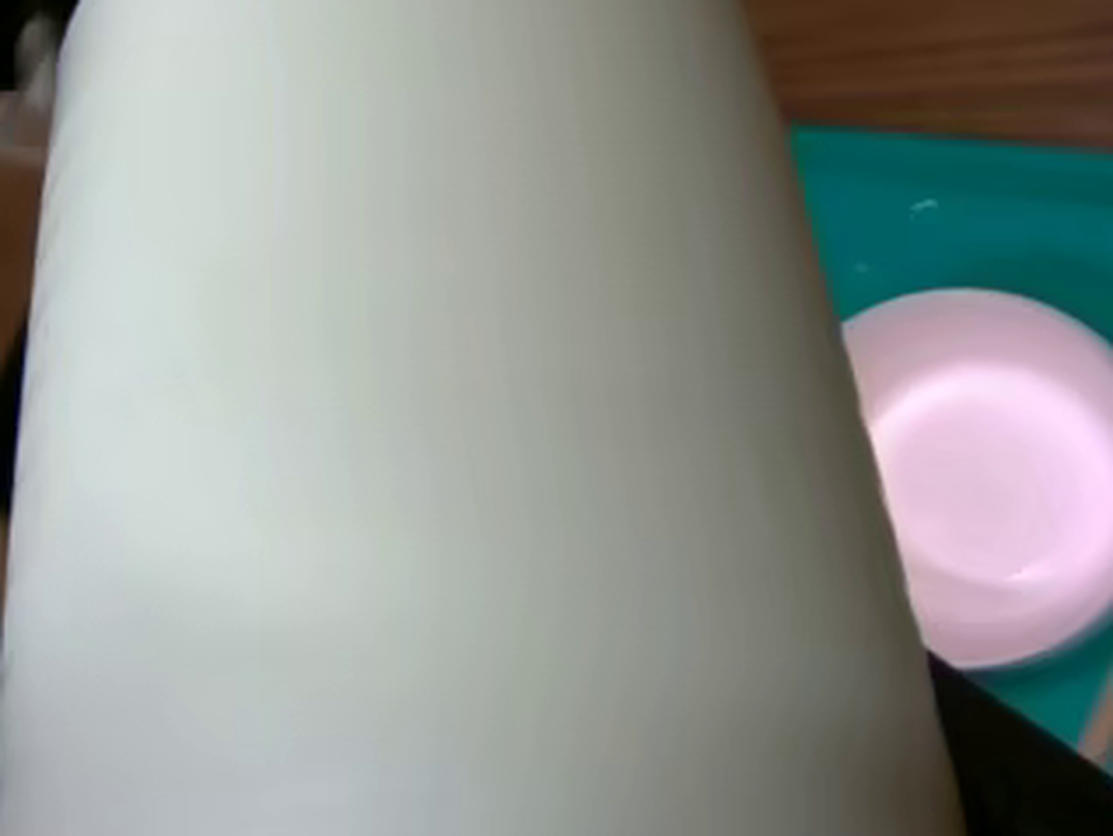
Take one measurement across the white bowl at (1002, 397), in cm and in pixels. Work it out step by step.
Physical span ≈ 11.6 cm
Edges: (979, 292), (1069, 641)
Apparent span = √((1069 − 979)² + (641 − 292)²) = 360 px
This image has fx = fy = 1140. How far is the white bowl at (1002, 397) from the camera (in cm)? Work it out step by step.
Distance from the camera = focal length × physical span ÷ apparent span = 1140 × 11.6 ÷ 360 = 36.7 cm
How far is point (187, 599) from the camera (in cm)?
6.5
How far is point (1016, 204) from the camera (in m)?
0.43
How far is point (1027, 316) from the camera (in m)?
0.38
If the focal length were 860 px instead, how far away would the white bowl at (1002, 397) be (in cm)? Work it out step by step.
Distance from the camera = focal length × physical span ÷ apparent span = 860 × 11.6 ÷ 360 = 27.7 cm
